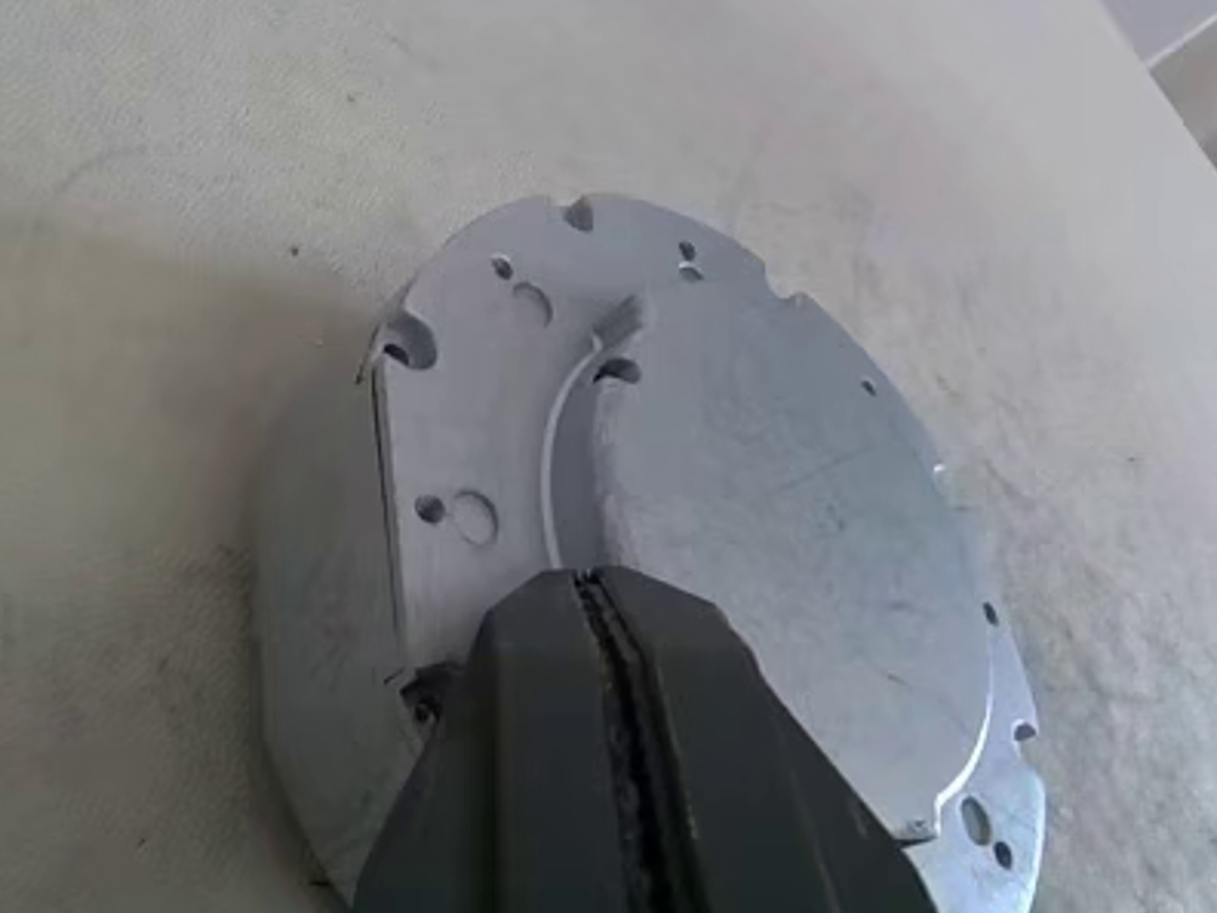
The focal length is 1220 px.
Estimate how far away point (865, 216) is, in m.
0.267
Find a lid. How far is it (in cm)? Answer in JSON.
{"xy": [754, 478], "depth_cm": 12.6}
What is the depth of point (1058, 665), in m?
0.227
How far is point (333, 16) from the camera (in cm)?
18.3
